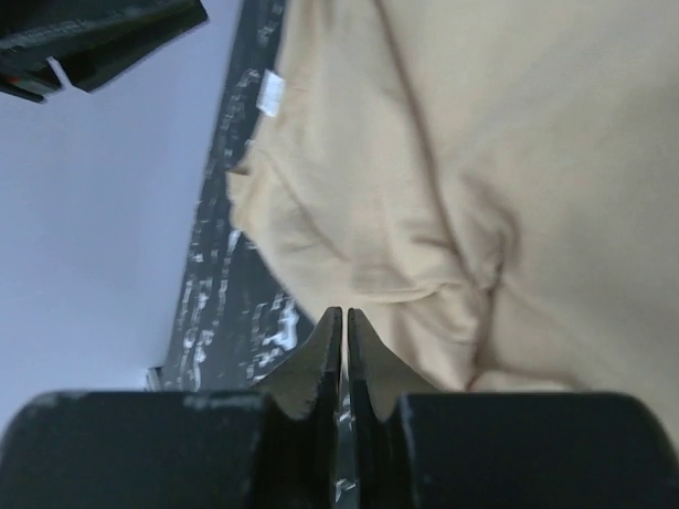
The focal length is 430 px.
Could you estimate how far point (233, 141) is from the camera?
0.419 m

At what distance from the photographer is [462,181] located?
202 millimetres

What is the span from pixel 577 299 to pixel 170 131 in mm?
455

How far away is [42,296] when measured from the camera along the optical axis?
0.519 meters

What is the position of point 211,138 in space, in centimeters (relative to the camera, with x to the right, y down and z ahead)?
(-13.7, -12.4, 46.6)

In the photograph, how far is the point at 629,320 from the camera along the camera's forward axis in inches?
5.66

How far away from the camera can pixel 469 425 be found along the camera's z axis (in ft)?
0.106

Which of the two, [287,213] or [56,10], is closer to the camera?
[56,10]

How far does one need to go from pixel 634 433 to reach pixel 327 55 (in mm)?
299

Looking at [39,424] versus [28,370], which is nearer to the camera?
[39,424]

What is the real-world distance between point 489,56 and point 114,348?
609 millimetres

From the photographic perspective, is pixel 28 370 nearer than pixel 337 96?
No

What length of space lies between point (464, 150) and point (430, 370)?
0.342ft

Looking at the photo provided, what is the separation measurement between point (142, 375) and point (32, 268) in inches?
9.53

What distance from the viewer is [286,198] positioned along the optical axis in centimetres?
31.7

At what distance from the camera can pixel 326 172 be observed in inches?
11.42

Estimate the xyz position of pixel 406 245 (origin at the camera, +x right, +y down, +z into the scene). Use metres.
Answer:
(0.035, -0.005, 0.223)

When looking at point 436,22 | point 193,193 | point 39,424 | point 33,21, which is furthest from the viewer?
point 193,193

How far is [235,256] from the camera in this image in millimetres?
410

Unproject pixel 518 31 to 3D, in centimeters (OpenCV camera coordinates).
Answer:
(7.5, -9.4, 18.0)

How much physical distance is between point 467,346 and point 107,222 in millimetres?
461

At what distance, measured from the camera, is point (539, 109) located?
0.172 meters

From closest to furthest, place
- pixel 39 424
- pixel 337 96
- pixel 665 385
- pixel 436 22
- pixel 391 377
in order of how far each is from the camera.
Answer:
pixel 39 424, pixel 391 377, pixel 665 385, pixel 436 22, pixel 337 96
